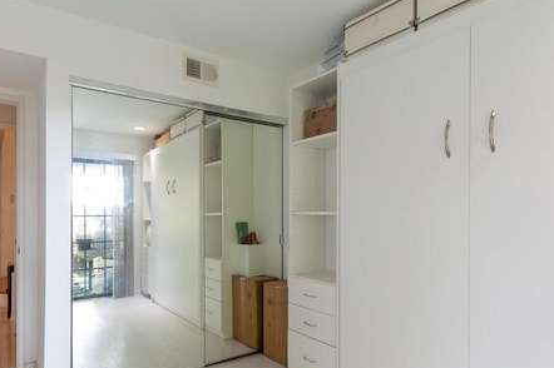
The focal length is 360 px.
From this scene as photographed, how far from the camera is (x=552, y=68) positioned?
4.92 feet

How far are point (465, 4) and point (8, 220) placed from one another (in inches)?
257

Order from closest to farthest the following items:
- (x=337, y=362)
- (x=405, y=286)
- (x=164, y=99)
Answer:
(x=405, y=286) → (x=337, y=362) → (x=164, y=99)

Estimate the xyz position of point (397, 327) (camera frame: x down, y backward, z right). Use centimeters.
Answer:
(76, -191, 63)

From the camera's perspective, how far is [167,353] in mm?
2659

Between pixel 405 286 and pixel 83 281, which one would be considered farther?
pixel 83 281

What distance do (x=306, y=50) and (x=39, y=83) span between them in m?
1.97

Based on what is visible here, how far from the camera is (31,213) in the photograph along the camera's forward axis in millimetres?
2699

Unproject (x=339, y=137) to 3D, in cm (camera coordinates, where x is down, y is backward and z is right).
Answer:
(-28, -233, 38)

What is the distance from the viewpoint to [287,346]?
275 cm

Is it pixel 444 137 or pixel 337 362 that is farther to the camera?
pixel 337 362

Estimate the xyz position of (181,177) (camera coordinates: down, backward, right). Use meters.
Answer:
(-0.05, -2.80, -0.76)

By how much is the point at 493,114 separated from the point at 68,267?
7.91 feet

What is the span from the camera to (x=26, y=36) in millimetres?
2083

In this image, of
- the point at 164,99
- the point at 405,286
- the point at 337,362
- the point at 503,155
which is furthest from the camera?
the point at 164,99

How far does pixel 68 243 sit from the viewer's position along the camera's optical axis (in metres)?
2.14

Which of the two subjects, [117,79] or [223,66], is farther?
[223,66]

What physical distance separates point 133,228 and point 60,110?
93 centimetres

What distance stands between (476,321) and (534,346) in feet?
0.71

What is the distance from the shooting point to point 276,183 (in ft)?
11.0

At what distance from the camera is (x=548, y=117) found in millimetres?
1495

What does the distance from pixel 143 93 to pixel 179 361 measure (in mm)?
2022

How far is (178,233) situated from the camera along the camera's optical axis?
2.80m
